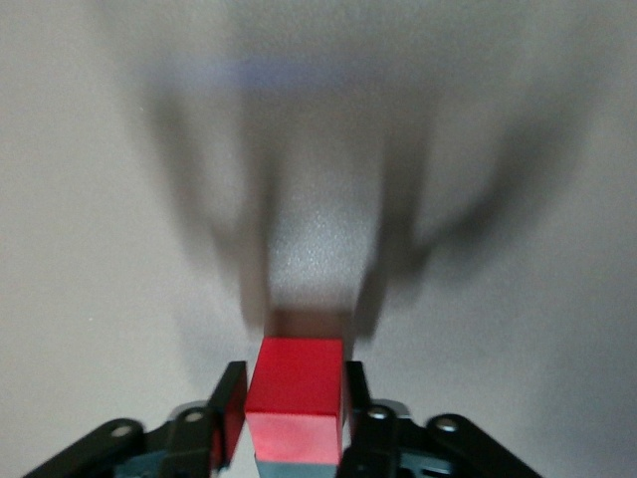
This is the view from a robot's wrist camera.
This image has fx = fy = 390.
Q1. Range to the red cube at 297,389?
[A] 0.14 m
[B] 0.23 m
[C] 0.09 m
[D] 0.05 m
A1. A

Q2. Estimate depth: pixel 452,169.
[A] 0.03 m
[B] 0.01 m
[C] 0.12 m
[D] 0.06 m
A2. C

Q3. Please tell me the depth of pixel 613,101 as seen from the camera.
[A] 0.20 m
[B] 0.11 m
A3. B

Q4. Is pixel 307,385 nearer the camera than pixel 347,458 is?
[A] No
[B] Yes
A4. A

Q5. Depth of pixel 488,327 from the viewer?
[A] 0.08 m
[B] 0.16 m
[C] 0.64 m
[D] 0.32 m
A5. B

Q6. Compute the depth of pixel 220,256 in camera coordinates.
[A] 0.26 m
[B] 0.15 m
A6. B

